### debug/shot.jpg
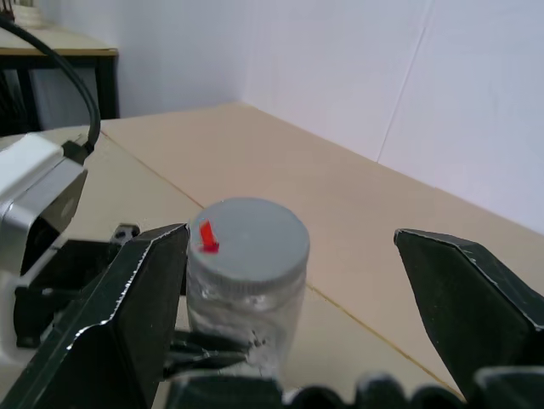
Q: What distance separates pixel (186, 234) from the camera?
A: 10.0cm
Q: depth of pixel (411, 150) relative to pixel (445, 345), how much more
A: 58.0cm
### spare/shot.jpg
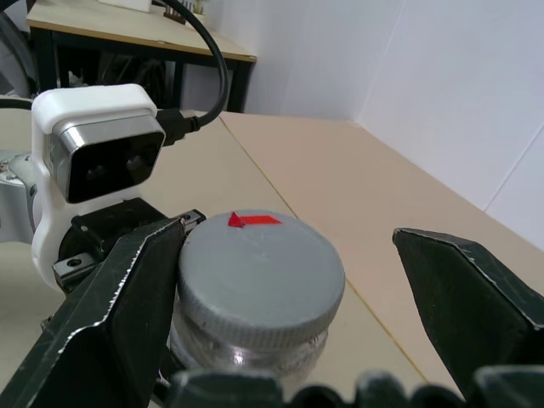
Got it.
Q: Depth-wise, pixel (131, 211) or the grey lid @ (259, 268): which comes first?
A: the grey lid @ (259, 268)
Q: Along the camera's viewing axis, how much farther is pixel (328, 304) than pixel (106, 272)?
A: 2.2cm
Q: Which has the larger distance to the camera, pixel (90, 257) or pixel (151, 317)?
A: pixel (90, 257)
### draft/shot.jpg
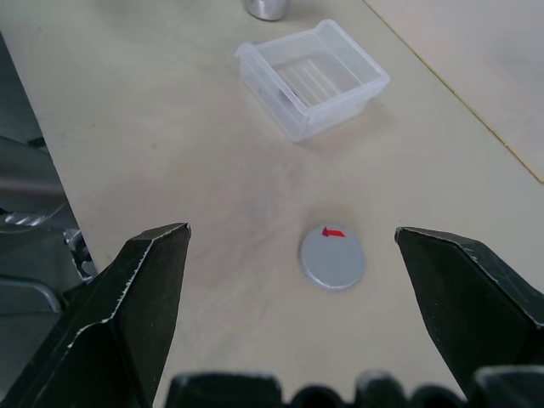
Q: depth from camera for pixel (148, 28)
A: 33.5cm
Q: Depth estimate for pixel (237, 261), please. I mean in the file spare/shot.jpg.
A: 8.7cm
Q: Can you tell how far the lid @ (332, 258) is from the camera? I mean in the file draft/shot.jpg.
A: 25.1cm
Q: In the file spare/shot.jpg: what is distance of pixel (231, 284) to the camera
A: 8.0cm
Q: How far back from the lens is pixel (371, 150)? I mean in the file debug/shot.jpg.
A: 71.2cm
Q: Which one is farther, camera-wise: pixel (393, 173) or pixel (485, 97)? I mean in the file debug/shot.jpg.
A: pixel (393, 173)
